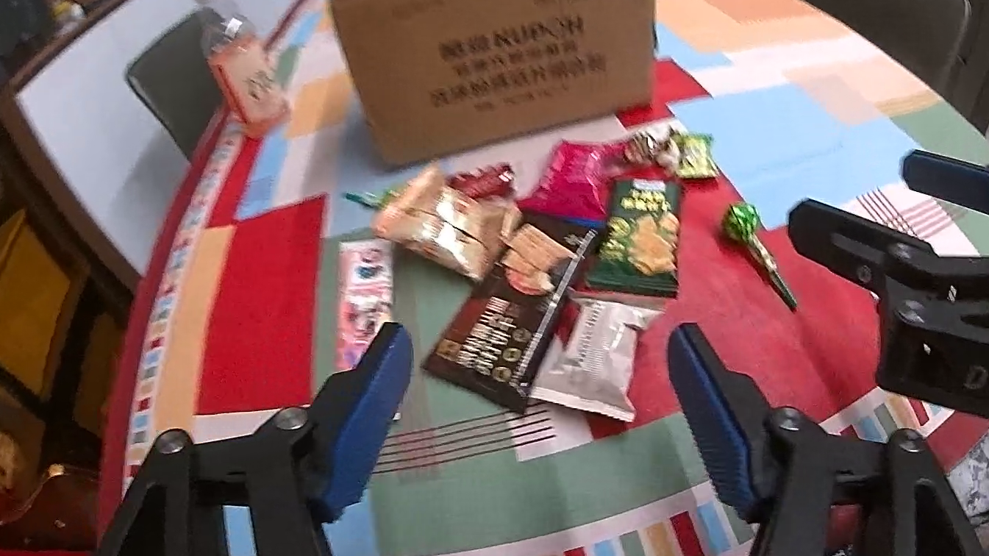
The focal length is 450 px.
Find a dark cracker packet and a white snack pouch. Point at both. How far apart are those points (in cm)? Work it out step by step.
Dark cracker packet: pixel (493, 348), depth ≈ 22.2 cm
White snack pouch: pixel (587, 374), depth ≈ 20.1 cm
Offset across the image ≈ 4.6 cm
Depth offset = 22.2 − 20.1 = 2.1 cm
Total distance = √(offset across the image² + depth offset²) = √(4.6² + 2.1²) = 5.1 cm
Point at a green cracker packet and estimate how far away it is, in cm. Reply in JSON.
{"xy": [640, 248], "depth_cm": 26.1}
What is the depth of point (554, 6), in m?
0.290
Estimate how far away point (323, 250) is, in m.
0.305
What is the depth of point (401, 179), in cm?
34.9
